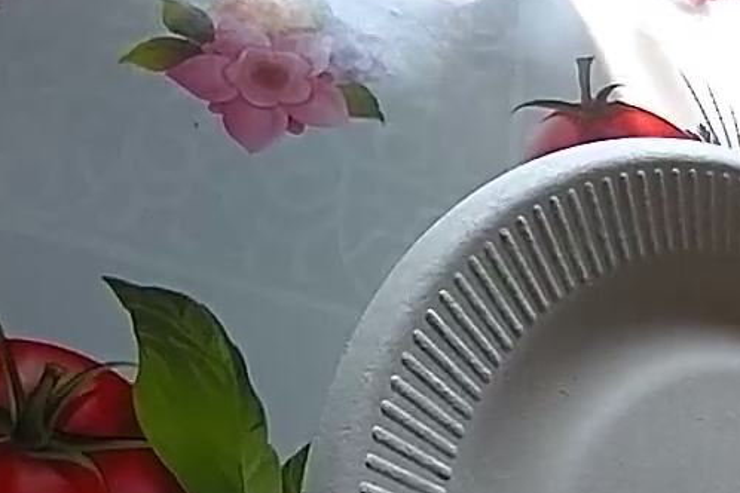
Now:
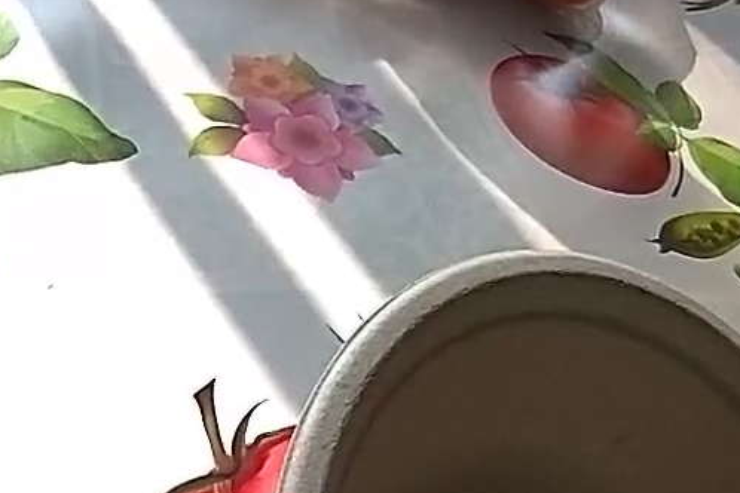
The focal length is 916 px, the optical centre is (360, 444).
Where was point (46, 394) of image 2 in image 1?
out of view
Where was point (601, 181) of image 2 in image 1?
out of view
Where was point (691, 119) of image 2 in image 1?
out of view
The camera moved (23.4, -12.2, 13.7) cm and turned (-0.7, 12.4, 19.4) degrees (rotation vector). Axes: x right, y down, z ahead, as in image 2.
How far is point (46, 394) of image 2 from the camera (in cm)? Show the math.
In image 1: out of view, so can't triangulate
Depth by eye: about 18.0 cm
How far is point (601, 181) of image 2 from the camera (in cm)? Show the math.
In image 1: out of view, so can't triangulate
Depth by eye: about 27.6 cm
